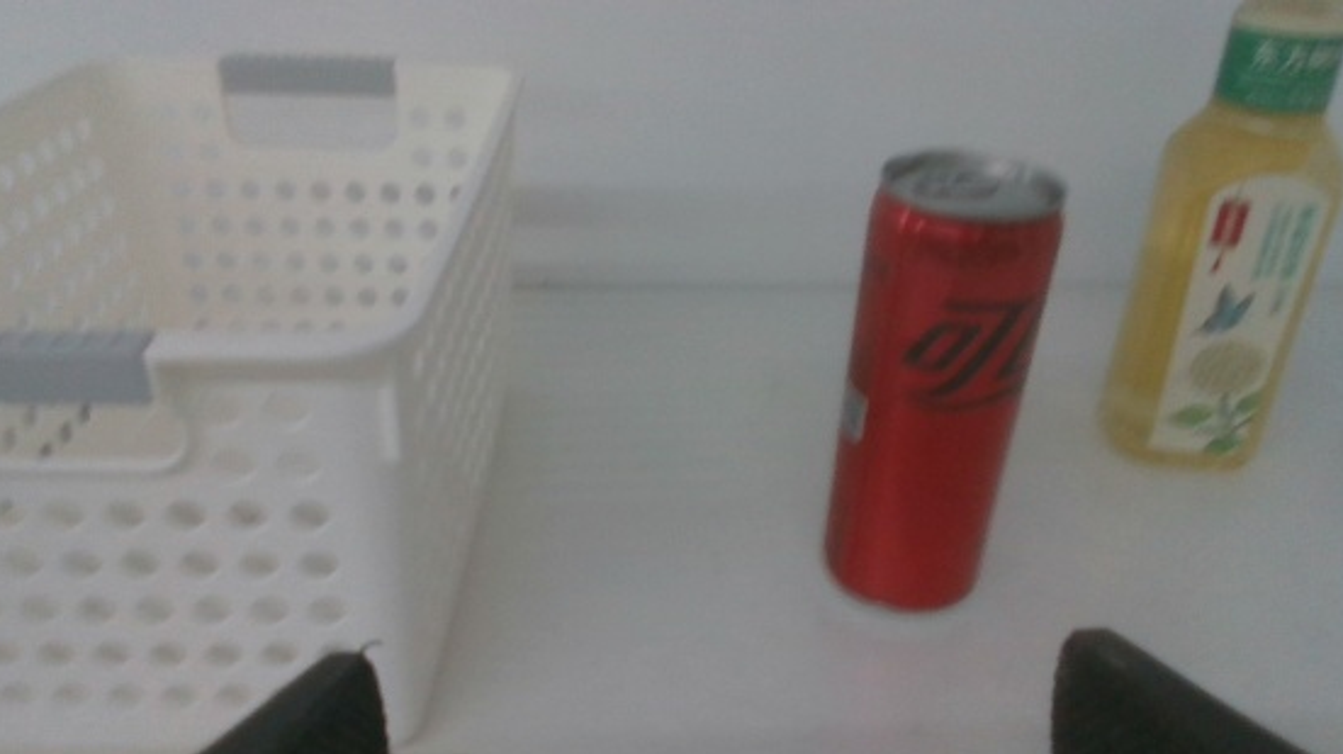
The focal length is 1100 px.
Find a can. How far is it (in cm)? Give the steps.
Position in the image: (937, 380)
Endpoints: (882, 603), (981, 154)
Size in pixels = √((981 - 882)² + (603 - 154)²) = 460 px
Actual size ≈ 15.2 cm
Distance from the camera = focal length × actual size / size in pixels = 1100 × 15.2 / 460 = 36.3 cm
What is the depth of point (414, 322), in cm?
25.7
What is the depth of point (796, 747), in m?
0.33
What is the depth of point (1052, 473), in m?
0.47
